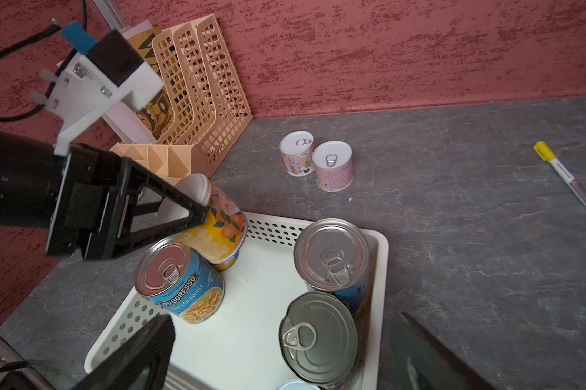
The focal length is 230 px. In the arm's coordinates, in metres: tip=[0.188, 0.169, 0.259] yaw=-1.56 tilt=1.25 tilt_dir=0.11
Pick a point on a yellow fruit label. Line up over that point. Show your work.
Yellow fruit label: pixel (225, 221)
Where the gripper would land: (328, 385)
Gap right in the image ~ -0.077 m
Gap up in the image ~ 0.121 m
Image right, in the arm's axes = (cos(yaw), sin(yaw)) = (cos(-1.56), sin(-1.56)) = (0.011, -1.000)
Image up, in the arm's axes = (-sin(yaw), cos(yaw)) = (1.000, 0.011)
Move = gap right * image right + gap up * image up = -0.077 * (0.011, -1.000) + 0.121 * (1.000, 0.011) = (0.120, 0.078) m
Goal = tip + move = (0.188, 0.169) + (0.120, 0.078) = (0.308, 0.247) m
Length of the move = sqrt(0.120**2 + 0.078**2) = 0.143 m
Lined up before the move (within 0.02 m)? 0.143 >= 0.02, so no
